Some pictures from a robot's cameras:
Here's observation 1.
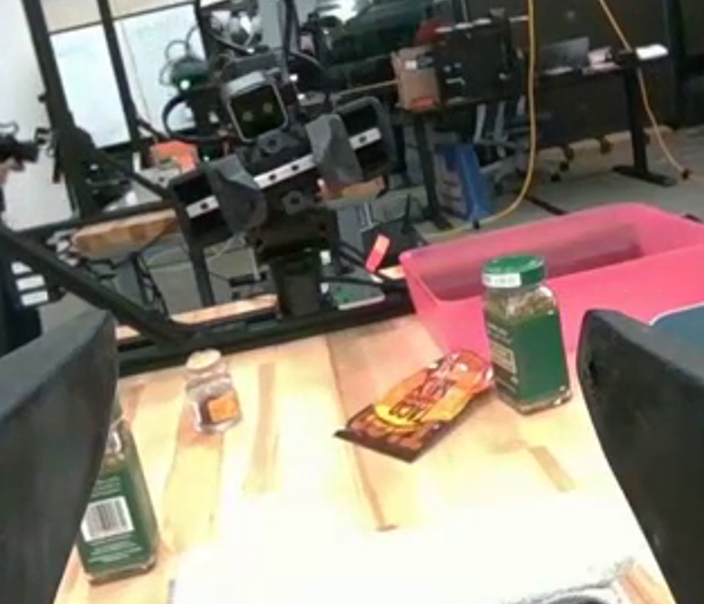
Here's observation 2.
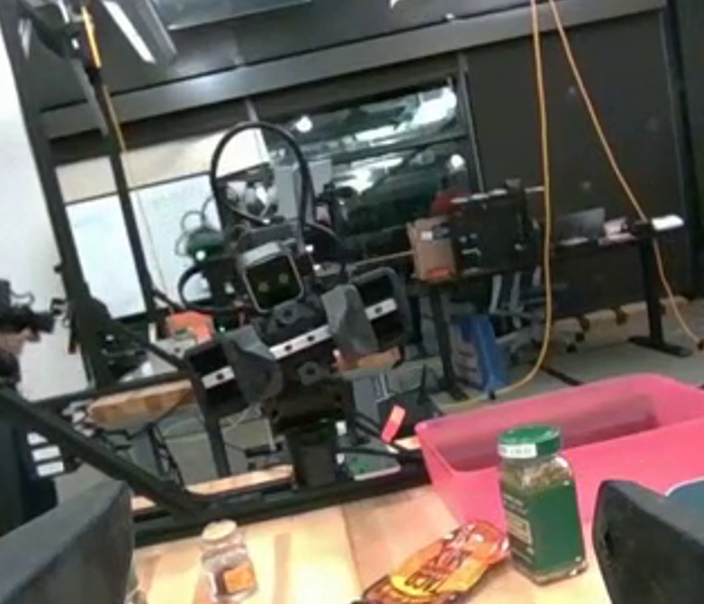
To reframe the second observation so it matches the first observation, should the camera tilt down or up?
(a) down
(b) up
a
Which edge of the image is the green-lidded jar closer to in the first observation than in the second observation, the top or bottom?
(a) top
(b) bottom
a
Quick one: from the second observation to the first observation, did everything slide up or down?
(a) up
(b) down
a
